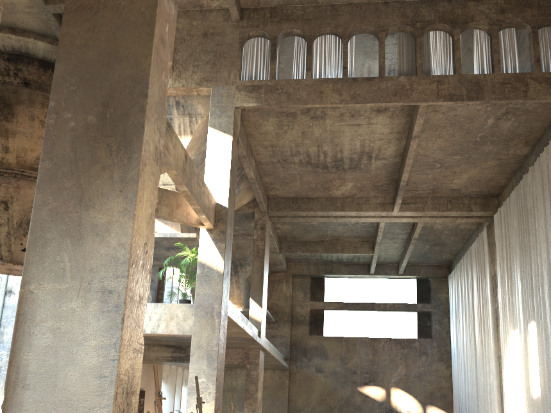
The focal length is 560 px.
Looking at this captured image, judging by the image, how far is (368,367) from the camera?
27.3 m

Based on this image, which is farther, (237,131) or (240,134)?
(240,134)

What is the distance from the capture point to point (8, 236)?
827 cm

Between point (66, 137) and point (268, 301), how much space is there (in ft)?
77.1

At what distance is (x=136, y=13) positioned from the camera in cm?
645

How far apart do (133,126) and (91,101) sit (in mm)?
578

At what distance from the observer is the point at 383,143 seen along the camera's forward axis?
1657 centimetres

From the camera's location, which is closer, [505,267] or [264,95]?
[264,95]

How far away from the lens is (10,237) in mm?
8276

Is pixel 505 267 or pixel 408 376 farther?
pixel 408 376

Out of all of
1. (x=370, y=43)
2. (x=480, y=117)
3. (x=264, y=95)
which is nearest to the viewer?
(x=264, y=95)

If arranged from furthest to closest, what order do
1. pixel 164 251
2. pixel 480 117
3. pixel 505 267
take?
pixel 505 267
pixel 164 251
pixel 480 117

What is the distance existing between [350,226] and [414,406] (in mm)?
9976

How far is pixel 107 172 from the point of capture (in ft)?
19.0

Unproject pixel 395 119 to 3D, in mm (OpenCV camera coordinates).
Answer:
(3169, -2270, 15260)

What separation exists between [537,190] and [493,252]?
5.25m

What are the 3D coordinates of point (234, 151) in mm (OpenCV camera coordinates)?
(-986, -1297, 13763)

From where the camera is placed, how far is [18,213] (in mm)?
8276

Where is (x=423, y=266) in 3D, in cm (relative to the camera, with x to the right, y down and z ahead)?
(753, 305, 2851)

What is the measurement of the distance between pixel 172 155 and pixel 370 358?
2062 centimetres

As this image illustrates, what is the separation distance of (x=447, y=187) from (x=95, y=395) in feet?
53.4

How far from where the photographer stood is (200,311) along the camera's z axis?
479 inches

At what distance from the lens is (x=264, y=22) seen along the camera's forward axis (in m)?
14.6
